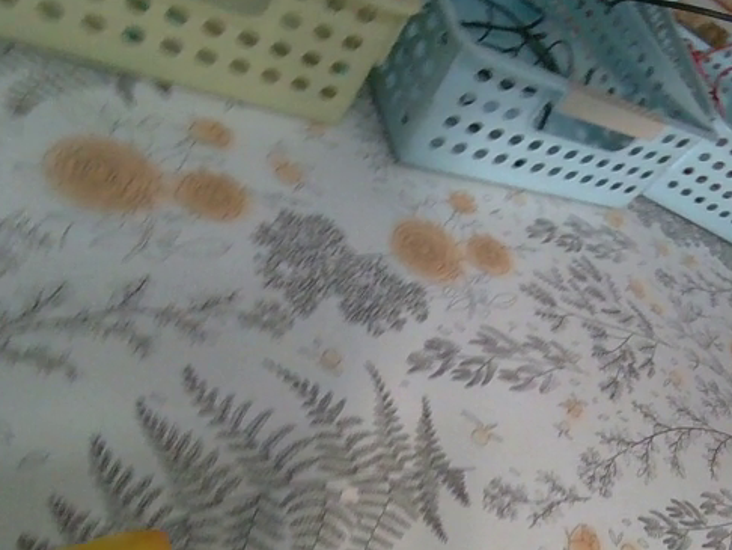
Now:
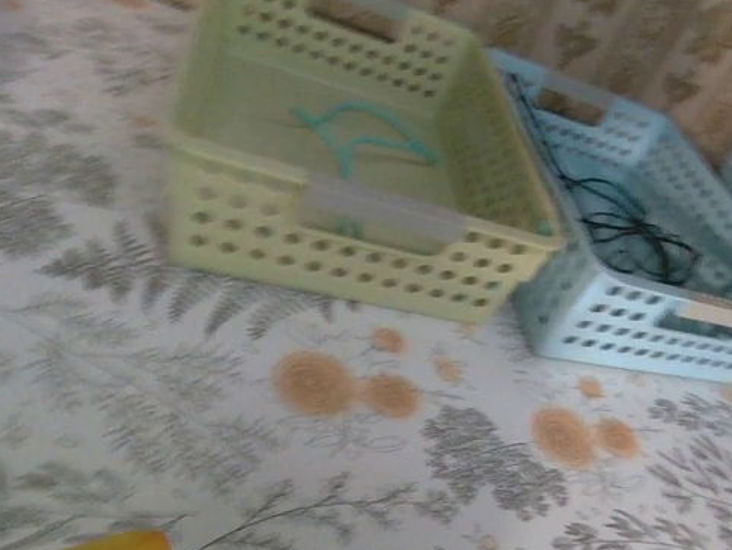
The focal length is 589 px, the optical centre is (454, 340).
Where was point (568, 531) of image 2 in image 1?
[427, 346]
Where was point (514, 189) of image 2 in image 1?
out of view
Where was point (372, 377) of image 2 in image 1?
[187, 173]
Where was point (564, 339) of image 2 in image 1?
[430, 143]
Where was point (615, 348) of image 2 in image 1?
[489, 157]
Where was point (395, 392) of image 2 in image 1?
[218, 192]
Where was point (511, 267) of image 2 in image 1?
[360, 41]
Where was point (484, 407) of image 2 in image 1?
[332, 214]
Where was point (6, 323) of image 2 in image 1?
out of view
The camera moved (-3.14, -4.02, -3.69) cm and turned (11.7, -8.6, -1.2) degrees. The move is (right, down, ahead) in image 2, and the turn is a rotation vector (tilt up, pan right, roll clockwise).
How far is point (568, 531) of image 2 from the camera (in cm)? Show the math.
In image 1: (427, 346)
Lens distortion: small
Without the rotation = (427, 346) rotated by (-11.7, 8.6, 1.2) degrees = (515, 469)
Shift in y = 469 - 531 = -62 px
Pixels from centre = 469 - 340 = 129 px
Depth = (focal length · move down - pixels from centre · move ahead) / shift = (589 · (-4.02) - 129 · (-3.69)) / (-62) = (-2367.78 - (-476.01)) / (-62) = -1891.77 / (-62) = 30.5 cm
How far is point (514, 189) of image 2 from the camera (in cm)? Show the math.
In image 1: out of view, so can't triangulate
Estimated depth ≈ 38.3 cm
